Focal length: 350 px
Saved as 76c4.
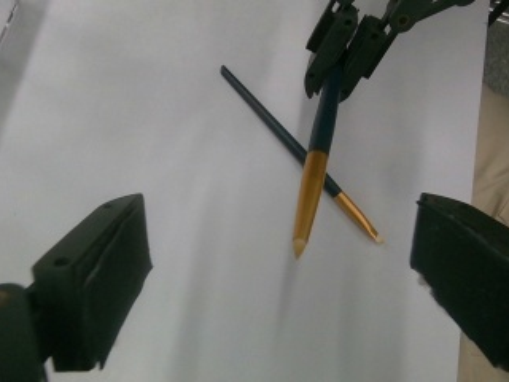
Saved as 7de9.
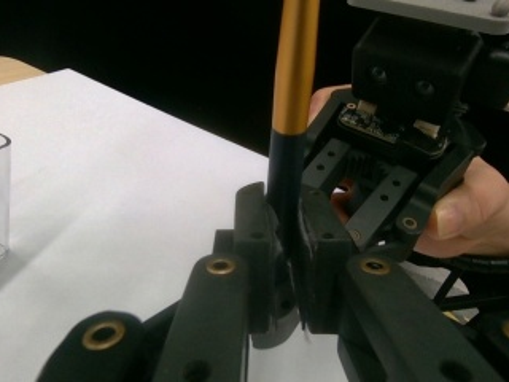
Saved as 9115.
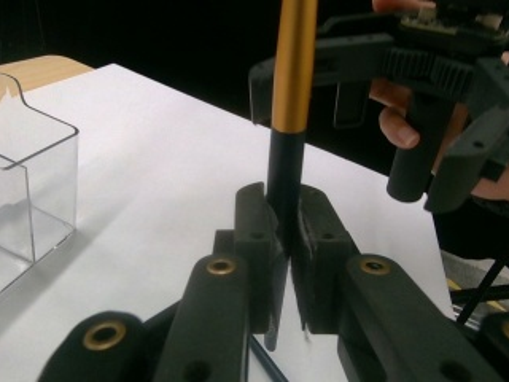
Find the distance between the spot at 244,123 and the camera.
About 48.8 centimeters from the camera.
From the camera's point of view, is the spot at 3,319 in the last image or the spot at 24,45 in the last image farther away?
The spot at 24,45 in the last image, it's more distant.
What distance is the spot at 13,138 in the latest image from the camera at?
22.0 centimeters or so.
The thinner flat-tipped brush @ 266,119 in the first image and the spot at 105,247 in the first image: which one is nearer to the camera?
That's the spot at 105,247 in the first image.
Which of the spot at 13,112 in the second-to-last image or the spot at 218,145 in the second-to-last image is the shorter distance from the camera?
The spot at 13,112 in the second-to-last image sits closer.
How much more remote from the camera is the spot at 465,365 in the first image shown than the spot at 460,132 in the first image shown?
The spot at 465,365 in the first image shown sits 5.6 centimeters further back.
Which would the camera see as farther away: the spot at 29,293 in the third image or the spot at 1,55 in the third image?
The spot at 1,55 in the third image lies farther out.
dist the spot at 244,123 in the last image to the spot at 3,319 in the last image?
Straight line: 36.4 centimeters.
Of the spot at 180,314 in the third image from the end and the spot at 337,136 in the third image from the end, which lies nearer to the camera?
Going with the spot at 180,314 in the third image from the end.
